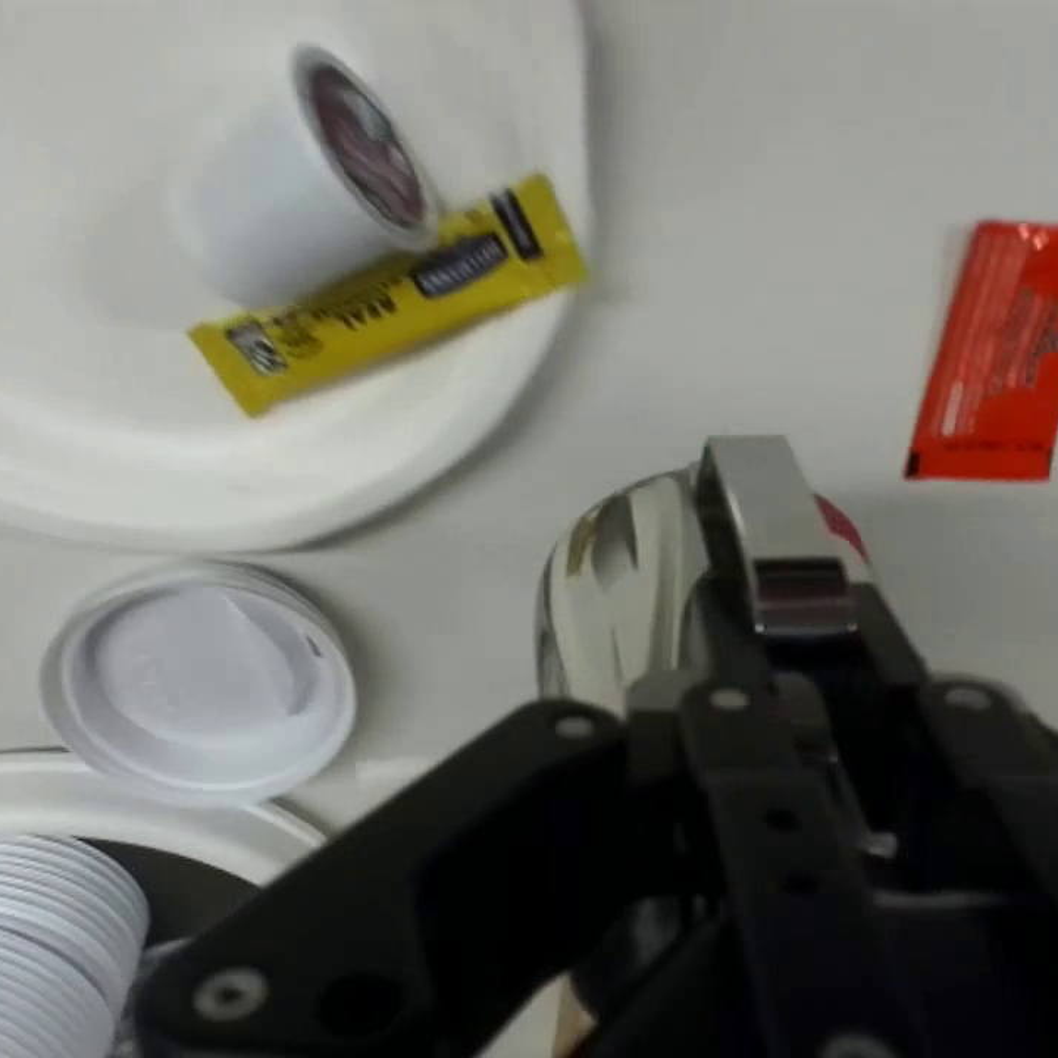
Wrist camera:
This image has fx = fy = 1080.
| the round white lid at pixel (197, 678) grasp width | 9.6 cm |
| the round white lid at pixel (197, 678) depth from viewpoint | 34.9 cm |
